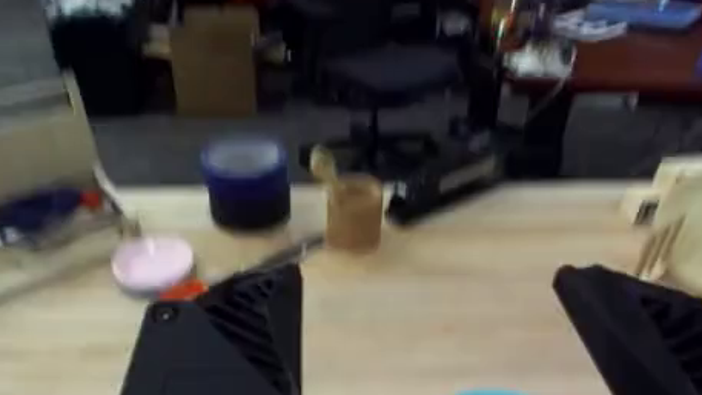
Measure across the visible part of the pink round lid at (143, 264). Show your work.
Real size ≈ 7.9 cm
Edge pixels: (112, 264), (192, 264)
Size in pixels = 192 − 112 = 80 px
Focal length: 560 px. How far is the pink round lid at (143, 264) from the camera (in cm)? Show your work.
Distance = focal length × real size / size in pixels = 560 × 7.9 / 80 = 55.3 cm
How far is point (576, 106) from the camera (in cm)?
315.1
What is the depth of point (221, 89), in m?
3.193
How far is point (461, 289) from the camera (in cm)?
54.2
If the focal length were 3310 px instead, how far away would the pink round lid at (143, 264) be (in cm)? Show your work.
Distance = focal length × real size / size in pixels = 3310 × 7.9 / 80 = 326.9 cm
